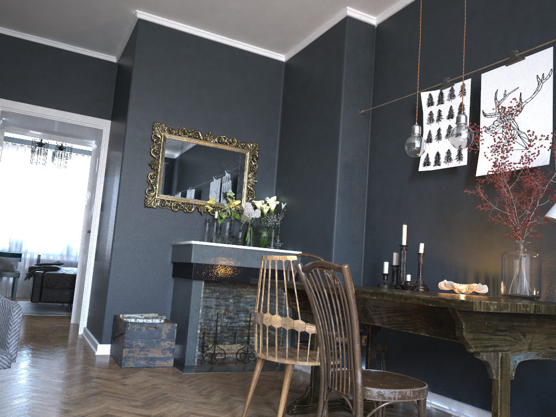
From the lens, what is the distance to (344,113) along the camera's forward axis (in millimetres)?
3941

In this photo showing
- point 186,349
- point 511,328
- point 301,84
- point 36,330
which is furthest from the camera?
point 36,330

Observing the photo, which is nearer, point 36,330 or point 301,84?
point 301,84

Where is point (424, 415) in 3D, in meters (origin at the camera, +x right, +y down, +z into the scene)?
(0.53, 0.71, 1.73)

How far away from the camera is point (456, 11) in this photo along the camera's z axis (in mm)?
3330

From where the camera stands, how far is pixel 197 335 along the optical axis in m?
3.81

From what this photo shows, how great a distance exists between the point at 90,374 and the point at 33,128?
355cm

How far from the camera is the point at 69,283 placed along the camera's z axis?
6.63 metres

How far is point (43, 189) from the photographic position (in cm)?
900

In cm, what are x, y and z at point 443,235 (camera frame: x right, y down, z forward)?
(110, 13, 319)

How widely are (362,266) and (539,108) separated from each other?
180 centimetres

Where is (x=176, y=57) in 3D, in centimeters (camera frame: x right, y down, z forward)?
(-94, -147, 446)

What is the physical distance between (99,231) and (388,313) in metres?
3.67

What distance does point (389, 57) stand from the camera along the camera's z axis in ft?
12.9

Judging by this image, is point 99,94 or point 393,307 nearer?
point 393,307

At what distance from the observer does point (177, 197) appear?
4344 millimetres

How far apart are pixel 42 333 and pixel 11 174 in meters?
5.11

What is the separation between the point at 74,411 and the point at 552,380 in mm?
2417

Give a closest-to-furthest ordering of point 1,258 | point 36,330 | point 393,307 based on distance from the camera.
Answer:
1. point 393,307
2. point 36,330
3. point 1,258

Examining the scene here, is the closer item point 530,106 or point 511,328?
point 511,328

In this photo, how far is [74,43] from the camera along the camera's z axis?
5054 millimetres

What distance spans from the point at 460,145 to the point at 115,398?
2285 millimetres

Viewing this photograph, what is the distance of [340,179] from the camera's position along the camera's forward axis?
3.87m
